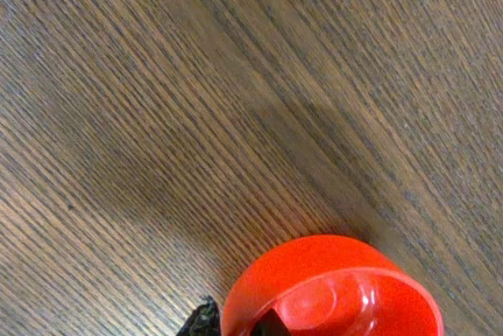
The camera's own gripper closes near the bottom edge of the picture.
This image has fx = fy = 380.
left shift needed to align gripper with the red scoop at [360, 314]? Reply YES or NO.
NO
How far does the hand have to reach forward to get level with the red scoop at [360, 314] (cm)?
2.2 cm
